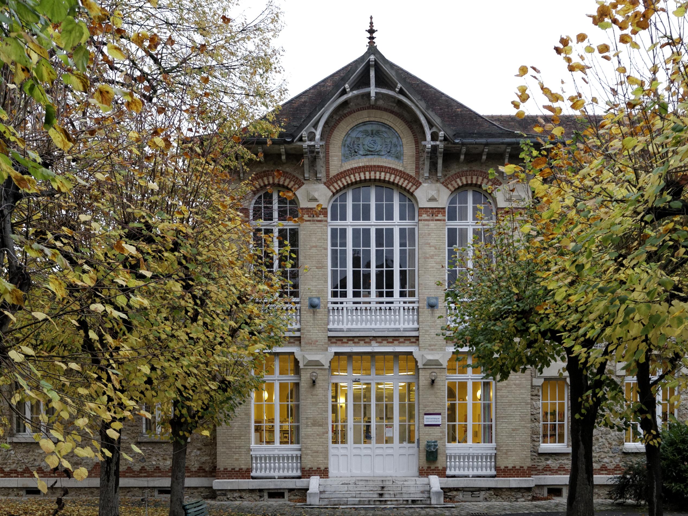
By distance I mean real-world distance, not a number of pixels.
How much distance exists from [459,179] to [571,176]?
10.4m

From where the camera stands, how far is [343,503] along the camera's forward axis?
58.0 feet

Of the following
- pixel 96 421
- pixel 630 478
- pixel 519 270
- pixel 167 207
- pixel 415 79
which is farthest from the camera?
pixel 415 79

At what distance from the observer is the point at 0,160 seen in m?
3.98

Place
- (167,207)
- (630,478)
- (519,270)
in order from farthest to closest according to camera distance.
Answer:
(630,478)
(519,270)
(167,207)

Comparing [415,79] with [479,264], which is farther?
[415,79]

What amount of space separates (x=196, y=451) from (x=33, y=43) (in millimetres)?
16723

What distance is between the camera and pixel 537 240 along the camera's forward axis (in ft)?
32.6

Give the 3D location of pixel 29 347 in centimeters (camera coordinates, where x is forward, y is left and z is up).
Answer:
(741, 336, -95)

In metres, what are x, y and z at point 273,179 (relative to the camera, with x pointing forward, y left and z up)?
(19.45, 1.99, 2.20)

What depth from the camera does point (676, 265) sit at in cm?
720

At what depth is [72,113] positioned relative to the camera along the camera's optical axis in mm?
8086

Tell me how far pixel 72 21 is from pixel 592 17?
237 inches

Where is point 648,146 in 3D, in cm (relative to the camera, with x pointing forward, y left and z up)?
(771, -338, 123)

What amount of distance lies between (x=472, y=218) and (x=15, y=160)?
14660 millimetres

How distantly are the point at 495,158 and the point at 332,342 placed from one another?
271 inches

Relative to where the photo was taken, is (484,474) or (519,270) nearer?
(519,270)

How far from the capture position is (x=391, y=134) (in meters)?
19.6

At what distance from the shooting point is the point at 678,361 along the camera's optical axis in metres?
11.5

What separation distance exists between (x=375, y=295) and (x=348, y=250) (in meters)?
1.47

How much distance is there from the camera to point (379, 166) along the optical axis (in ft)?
63.7

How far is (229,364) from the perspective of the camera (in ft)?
42.5
